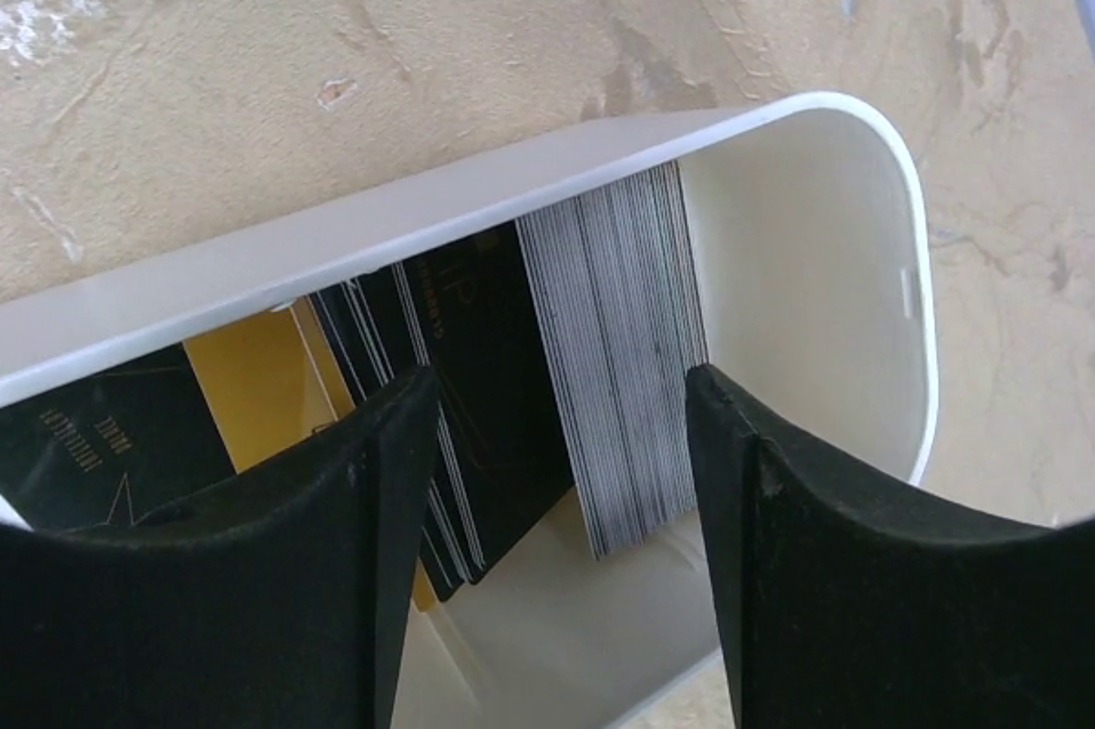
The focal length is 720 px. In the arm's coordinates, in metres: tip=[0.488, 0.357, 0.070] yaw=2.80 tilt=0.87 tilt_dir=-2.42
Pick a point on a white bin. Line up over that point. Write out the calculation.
White bin: at (813, 272)
Going straight down, the gripper lands at: (549, 371)
Offset right in the image ≈ 0.061 m
Offset up in the image ≈ 0.019 m
Image right, in the arm's axes = (cos(yaw), sin(yaw)) = (cos(2.80), sin(2.80)) = (-0.942, 0.335)
Image up, in the arm's axes = (-sin(yaw), cos(yaw)) = (-0.335, -0.942)
Move = offset right × image right + offset up × image up = 0.061 × (-0.942, 0.335) + 0.019 × (-0.335, -0.942) = (-0.064, 0.003) m
Target = tip + move = (0.488, 0.357) + (-0.064, 0.003) = (0.424, 0.360) m
Length of the move = √((-0.064)² + 0.003²) = 0.064 m
Already lined up (within 0.02 m)? 0.064 ≥ 0.02, so no
